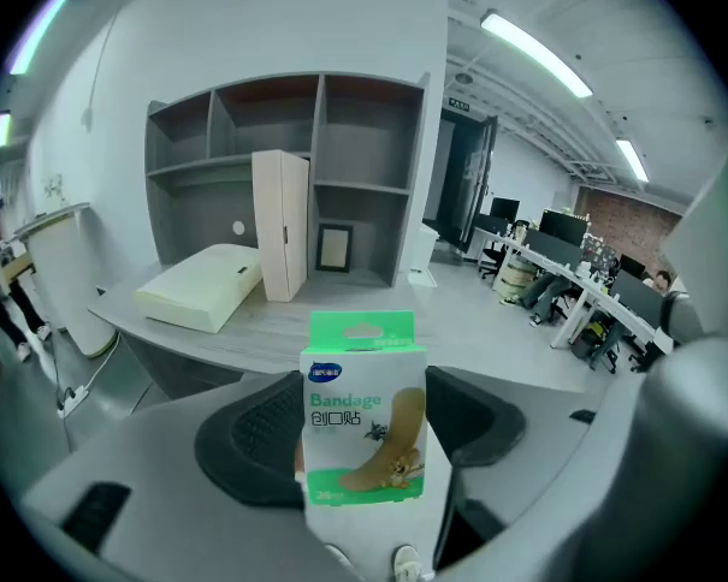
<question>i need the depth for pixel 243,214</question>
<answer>53.5 cm</answer>
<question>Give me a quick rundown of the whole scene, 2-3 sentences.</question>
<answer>The gripper is holding a green and white bandage box in front of a grey desk with a shelf unit on it. Two pale box-like items, one lying flat and one upright, sit on the desk along with a small dark frame. On the right is an open office with rows of desks, monitors and people seated.</answer>
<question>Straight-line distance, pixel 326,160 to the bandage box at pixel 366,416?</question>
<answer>60.5 cm</answer>
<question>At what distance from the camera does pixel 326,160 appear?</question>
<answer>46.4 cm</answer>
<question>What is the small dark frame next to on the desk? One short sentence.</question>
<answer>It is next to the upright pale box file.</answer>
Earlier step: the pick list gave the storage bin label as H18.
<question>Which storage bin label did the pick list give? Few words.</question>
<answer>Bin H18</answer>
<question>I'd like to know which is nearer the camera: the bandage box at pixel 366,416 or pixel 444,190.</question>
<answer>The bandage box at pixel 366,416</answer>
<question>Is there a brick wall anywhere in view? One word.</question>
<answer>Yes</answer>
